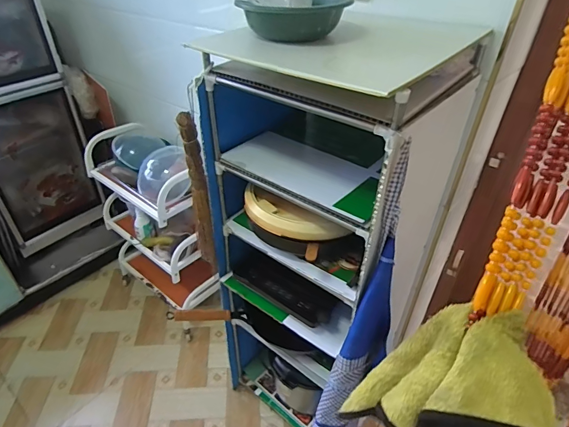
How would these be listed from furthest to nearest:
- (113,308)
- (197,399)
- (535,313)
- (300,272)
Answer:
(113,308) > (197,399) > (535,313) > (300,272)

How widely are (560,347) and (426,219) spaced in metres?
0.577

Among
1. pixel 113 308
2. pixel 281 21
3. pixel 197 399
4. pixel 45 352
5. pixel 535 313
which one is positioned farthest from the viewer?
pixel 113 308

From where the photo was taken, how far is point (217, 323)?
181.0cm

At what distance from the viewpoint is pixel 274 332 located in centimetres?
113.5

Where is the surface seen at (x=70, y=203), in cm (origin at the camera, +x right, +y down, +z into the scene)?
(-125.2, -5.6, 215.2)

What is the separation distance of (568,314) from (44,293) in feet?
7.429

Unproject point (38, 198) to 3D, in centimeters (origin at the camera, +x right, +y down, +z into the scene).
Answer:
(-135.3, -8.2, 201.2)

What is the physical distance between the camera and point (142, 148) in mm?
1575

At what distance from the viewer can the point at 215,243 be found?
104.9 cm

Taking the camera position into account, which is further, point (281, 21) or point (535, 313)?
point (535, 313)

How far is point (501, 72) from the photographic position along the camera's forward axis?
83.4 centimetres

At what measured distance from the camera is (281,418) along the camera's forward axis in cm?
143.8

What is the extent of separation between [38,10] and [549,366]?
90.39 inches

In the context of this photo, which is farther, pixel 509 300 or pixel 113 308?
pixel 113 308

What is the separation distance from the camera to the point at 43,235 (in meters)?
2.099

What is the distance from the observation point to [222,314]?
1.139m

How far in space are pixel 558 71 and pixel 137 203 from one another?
152.8 centimetres

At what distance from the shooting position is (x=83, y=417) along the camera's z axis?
4.819 ft

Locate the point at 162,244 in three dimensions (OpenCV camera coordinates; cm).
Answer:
(-53.9, 13.9, 162.9)

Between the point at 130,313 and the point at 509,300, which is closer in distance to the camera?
the point at 509,300

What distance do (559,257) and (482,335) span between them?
907 millimetres

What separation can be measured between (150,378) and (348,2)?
1.575 meters
